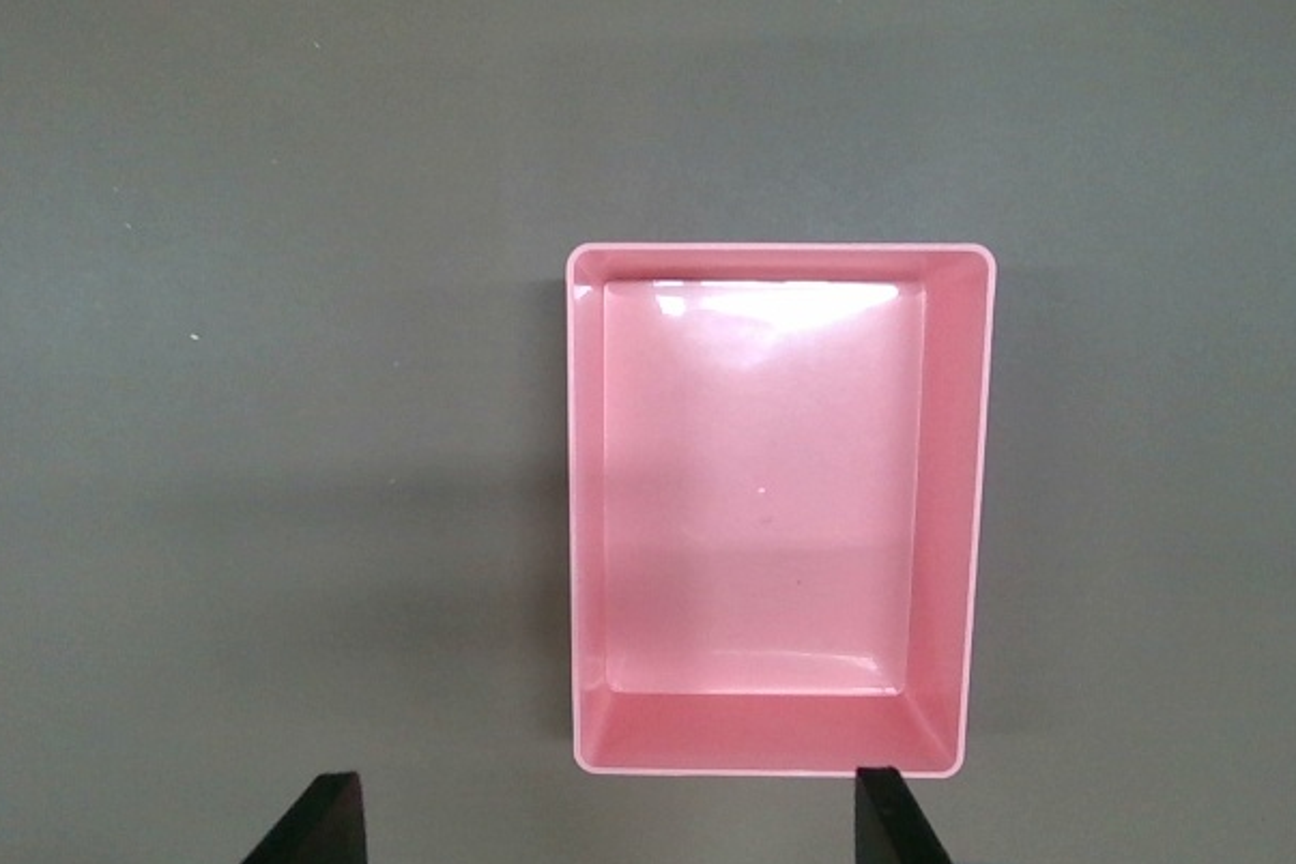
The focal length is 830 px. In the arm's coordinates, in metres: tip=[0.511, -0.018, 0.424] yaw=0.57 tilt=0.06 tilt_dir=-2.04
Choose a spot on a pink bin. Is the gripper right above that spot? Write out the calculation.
Pink bin: at (776, 400)
Where the gripper would land: (673, 477)
Offset right in the image: about 0.072 m
Offset up in the image: about 0.053 m
Image right, in the arm's axes = (cos(yaw), sin(yaw)) = (cos(0.57), sin(0.57)) = (0.842, 0.540)
Image up, in the arm's axes = (-sin(yaw), cos(yaw)) = (-0.540, 0.842)
Move = offset right * image right + offset up * image up = 0.072 * (0.842, 0.540) + 0.053 * (-0.540, 0.842) = (0.032, 0.084) m
Target = tip + move = (0.511, -0.018) + (0.032, 0.084) = (0.543, 0.066) m
Distance to move = sqrt(0.032^2 + 0.084^2) = 0.090 m
Lined up (within 0.02 m)? 0.090 >= 0.02, so no
